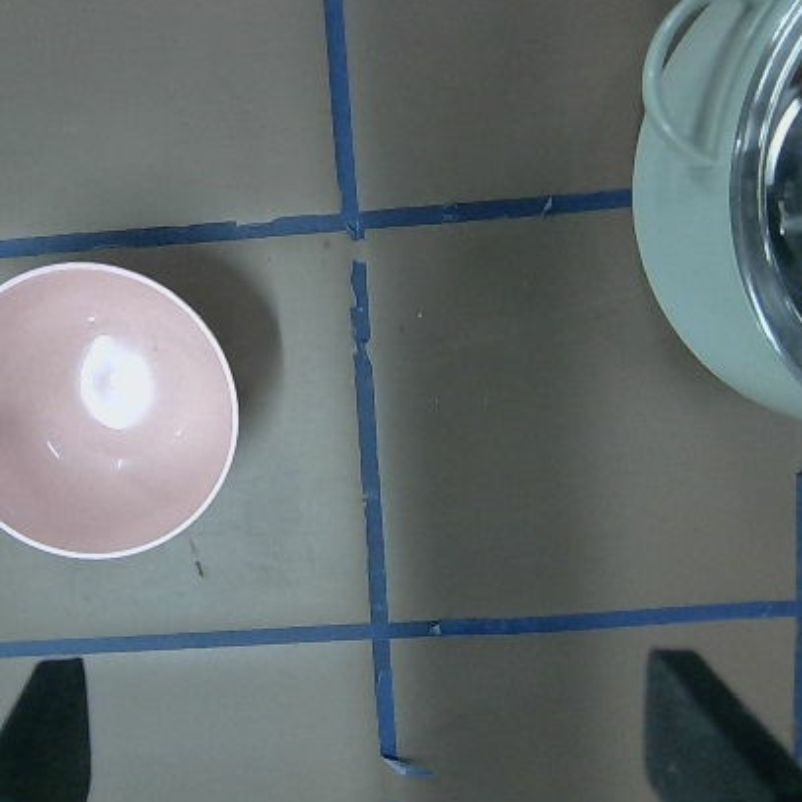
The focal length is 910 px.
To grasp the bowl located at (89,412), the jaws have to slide left.
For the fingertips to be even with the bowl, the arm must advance 353 mm.
